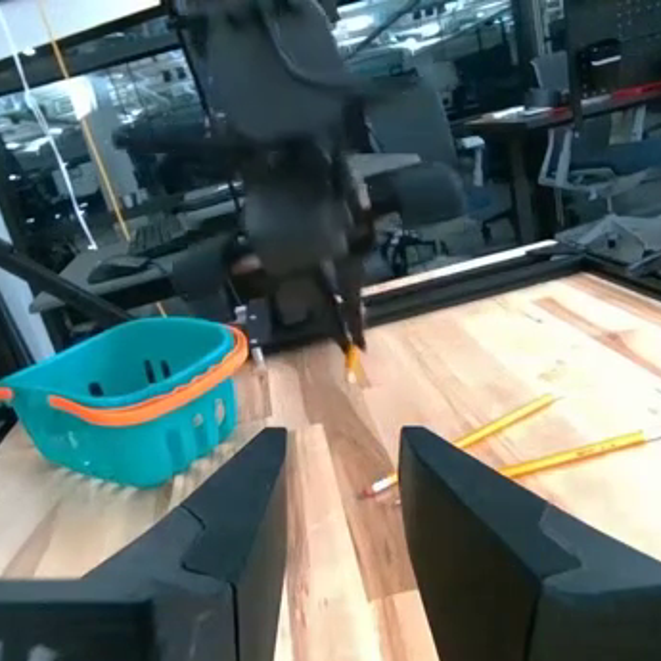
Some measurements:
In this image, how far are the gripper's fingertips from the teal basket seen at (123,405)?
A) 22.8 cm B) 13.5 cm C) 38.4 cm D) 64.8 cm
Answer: C)
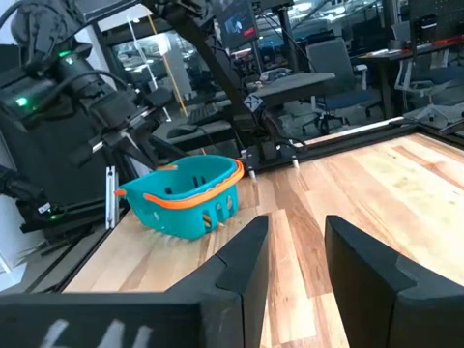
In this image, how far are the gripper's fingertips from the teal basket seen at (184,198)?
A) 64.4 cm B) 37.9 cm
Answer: B)
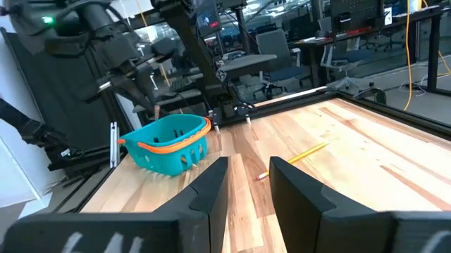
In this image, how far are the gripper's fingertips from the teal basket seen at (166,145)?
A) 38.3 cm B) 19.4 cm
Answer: A)
